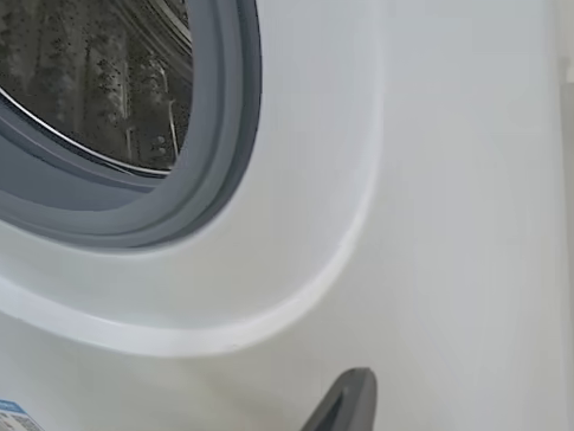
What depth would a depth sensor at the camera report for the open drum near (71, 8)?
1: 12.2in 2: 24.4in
2

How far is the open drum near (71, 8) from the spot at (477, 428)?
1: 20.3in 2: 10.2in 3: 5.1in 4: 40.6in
1

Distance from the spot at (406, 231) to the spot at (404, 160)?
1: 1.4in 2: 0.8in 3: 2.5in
1

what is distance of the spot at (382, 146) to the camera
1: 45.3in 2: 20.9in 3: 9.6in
3

